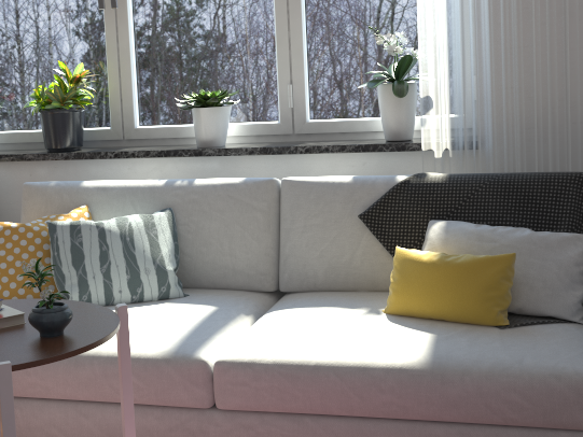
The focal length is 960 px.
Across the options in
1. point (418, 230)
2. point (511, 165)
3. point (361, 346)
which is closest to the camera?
point (361, 346)

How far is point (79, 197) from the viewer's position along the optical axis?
11.7ft

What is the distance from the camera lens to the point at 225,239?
340 centimetres

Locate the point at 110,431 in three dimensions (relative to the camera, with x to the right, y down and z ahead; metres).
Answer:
(-0.53, 0.62, 2.79)

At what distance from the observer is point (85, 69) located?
4.14 meters

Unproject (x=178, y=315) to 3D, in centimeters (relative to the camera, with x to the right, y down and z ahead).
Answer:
(-36, 31, 305)

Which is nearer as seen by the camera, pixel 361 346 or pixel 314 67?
pixel 361 346

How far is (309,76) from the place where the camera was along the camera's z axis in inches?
154

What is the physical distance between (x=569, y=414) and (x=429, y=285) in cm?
57

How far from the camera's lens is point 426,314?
286cm

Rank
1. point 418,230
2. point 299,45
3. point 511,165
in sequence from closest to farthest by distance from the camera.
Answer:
point 418,230, point 511,165, point 299,45

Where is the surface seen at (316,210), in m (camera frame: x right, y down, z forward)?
(0.09, -0.03, 3.34)

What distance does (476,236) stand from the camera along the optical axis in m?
3.04

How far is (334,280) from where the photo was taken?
3.32 m

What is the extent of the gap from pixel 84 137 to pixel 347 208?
1.42m

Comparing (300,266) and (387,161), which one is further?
(387,161)

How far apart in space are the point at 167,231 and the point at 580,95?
1511 millimetres

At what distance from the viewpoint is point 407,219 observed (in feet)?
10.6

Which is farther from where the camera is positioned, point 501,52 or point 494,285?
point 501,52

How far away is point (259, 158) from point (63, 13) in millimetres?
1167

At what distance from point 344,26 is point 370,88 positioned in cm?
27

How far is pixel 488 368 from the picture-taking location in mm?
2526

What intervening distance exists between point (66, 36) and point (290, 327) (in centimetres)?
196
